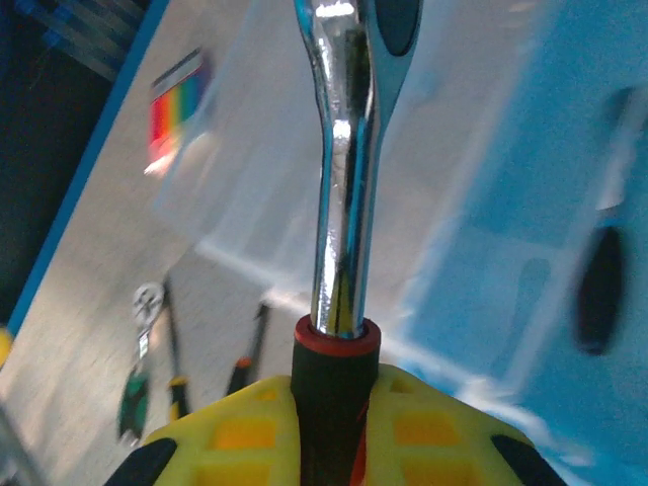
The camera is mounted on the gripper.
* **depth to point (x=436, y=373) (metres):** 0.25
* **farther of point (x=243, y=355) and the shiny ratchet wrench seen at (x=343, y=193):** point (x=243, y=355)
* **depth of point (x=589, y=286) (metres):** 0.21
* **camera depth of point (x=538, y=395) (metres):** 0.22
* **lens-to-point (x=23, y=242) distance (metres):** 0.60
